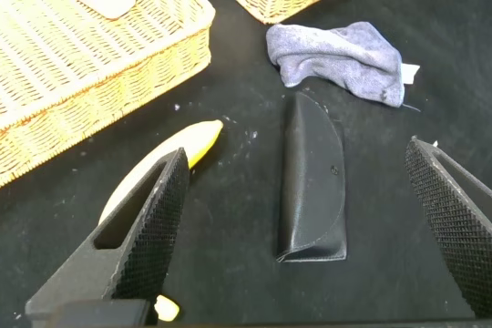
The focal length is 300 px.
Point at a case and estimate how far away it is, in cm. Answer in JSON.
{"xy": [312, 197], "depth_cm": 27.5}
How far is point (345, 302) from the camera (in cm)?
27.5
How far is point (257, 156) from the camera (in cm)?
32.0
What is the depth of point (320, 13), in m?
0.442
